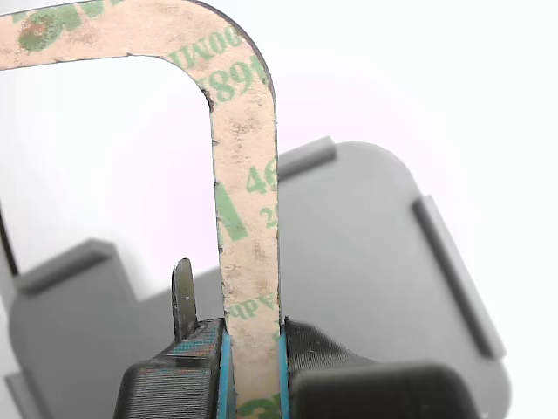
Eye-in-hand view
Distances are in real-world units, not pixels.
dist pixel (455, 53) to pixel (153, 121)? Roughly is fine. approximately 20cm
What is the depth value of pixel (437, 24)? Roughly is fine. approximately 36cm
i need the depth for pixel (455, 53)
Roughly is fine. approximately 36cm
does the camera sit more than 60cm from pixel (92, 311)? nope
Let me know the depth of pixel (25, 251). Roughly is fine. approximately 37cm
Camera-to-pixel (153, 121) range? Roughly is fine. approximately 37cm
